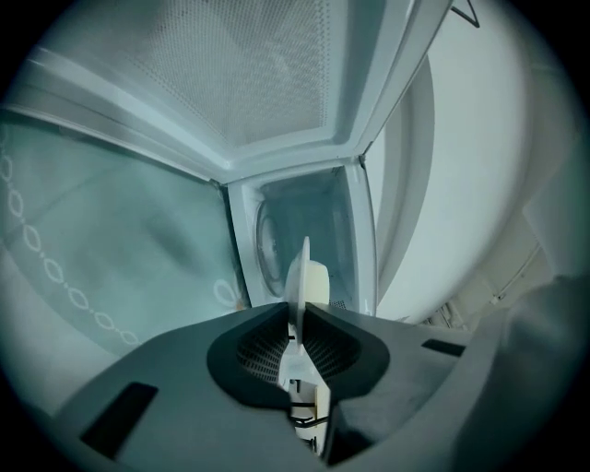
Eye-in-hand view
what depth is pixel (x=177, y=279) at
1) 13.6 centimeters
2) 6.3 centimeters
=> 1) 13.6 centimeters
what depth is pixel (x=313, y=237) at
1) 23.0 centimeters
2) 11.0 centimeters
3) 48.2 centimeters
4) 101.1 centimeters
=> 3) 48.2 centimeters
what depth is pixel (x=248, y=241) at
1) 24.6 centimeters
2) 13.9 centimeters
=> 1) 24.6 centimeters
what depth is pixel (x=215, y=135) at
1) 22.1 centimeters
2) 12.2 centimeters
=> 2) 12.2 centimeters
